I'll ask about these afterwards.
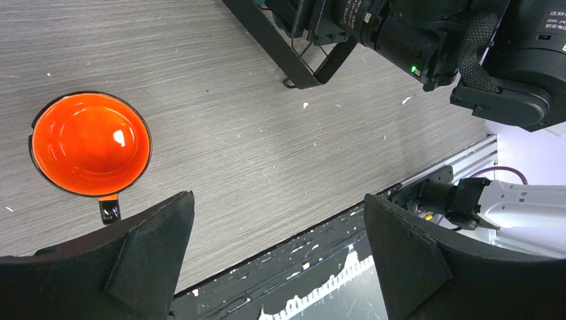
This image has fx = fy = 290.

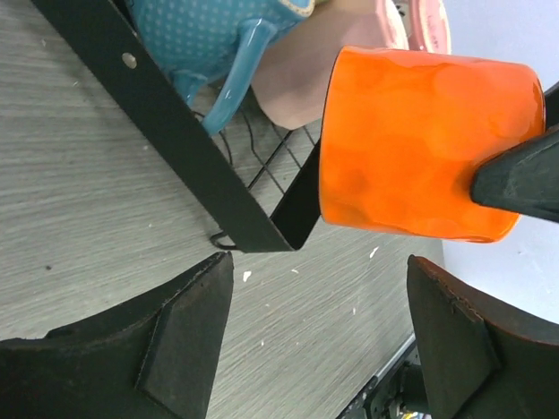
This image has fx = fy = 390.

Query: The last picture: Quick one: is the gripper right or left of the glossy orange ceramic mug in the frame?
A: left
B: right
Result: A
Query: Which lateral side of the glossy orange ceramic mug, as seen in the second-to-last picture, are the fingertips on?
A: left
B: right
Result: B
